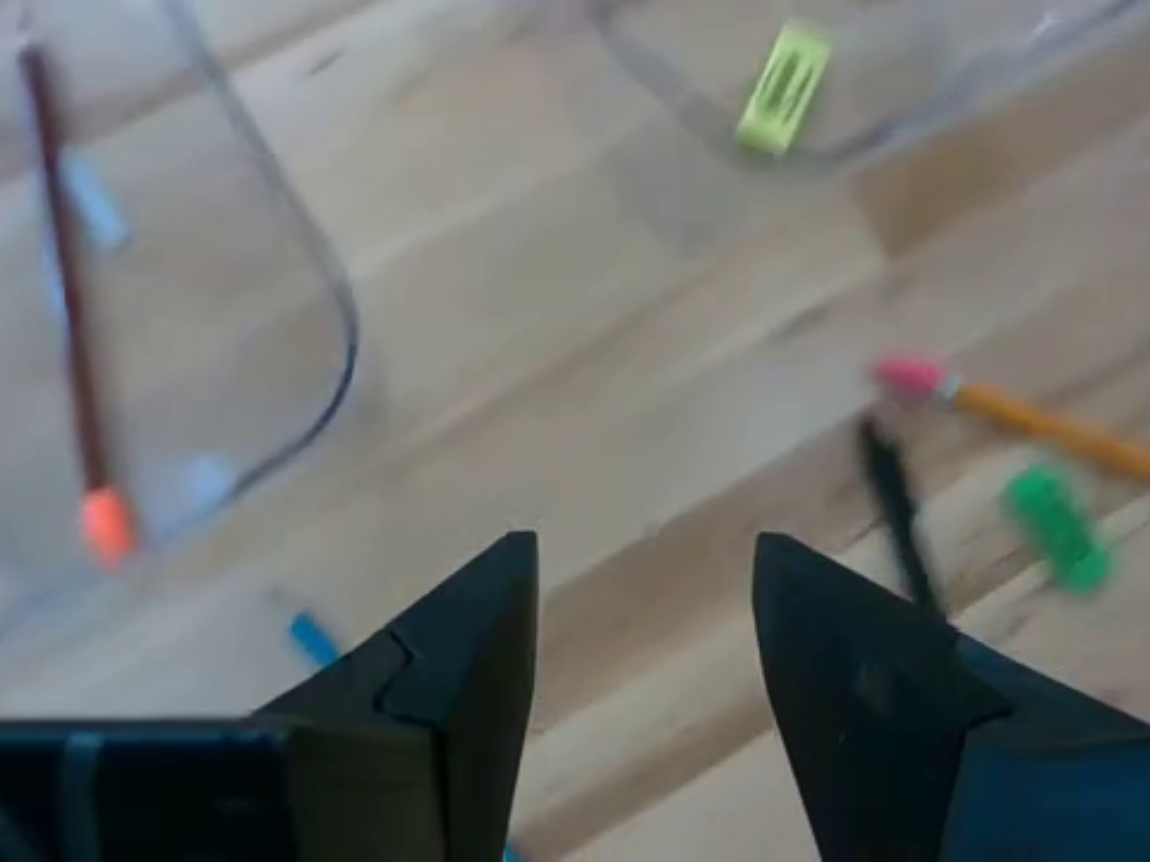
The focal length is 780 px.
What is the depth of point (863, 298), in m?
0.306
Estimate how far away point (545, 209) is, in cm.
29.6
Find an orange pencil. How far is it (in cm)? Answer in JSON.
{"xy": [914, 379], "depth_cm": 30.4}
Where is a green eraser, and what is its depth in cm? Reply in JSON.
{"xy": [1048, 516], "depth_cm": 30.6}
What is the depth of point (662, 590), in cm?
29.4
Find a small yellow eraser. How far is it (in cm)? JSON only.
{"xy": [799, 58], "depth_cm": 30.7}
